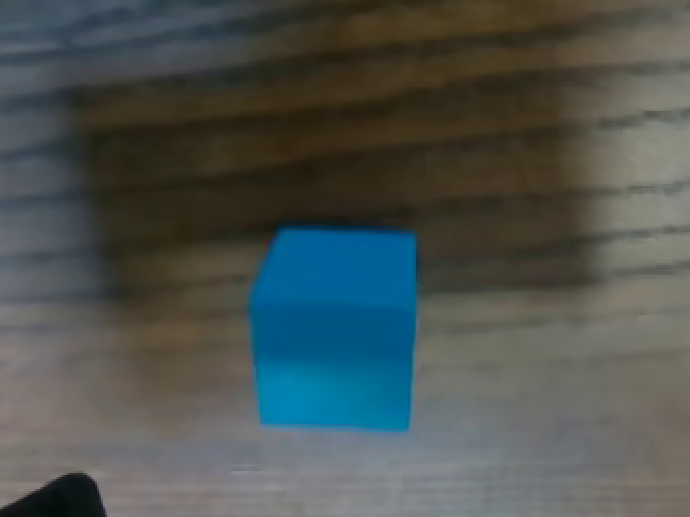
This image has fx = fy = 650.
The width of the small blue cube seen at (334,290) is 2.6 centimeters.
The z-distance from the camera to the small blue cube seen at (334,290) is 10.4 centimeters.
